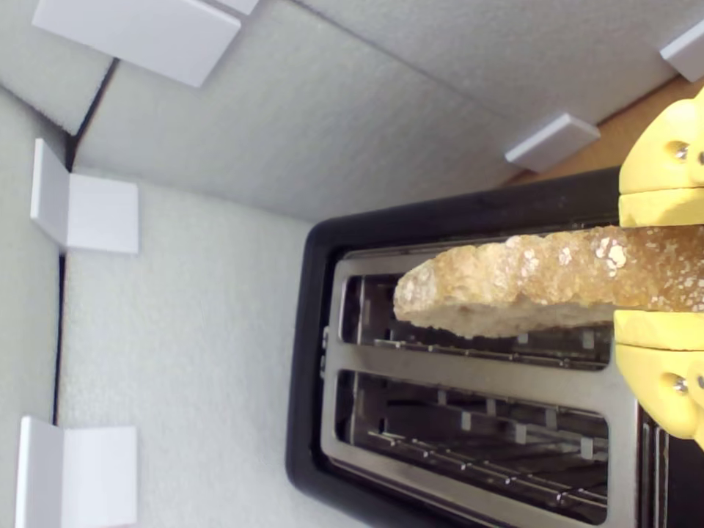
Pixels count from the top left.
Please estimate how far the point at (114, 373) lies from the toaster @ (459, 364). Taking depth into account, the point at (114, 373) and the toaster @ (459, 364) are 11 inches apart.
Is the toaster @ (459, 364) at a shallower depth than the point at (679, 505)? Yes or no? No
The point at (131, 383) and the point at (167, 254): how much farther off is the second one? The difference in camera distance, the point at (167, 254) minus the point at (131, 383), is 3 inches.
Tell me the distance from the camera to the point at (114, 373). The scene depth at the point at (114, 373) is 18 inches.
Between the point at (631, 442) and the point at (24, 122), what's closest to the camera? When the point at (631, 442) and the point at (24, 122) are compared by distance to the camera, the closer is the point at (631, 442).
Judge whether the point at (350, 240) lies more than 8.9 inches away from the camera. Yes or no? Yes
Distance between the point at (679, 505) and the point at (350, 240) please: The actual distance between the point at (679, 505) and the point at (350, 240) is close to 11 inches.
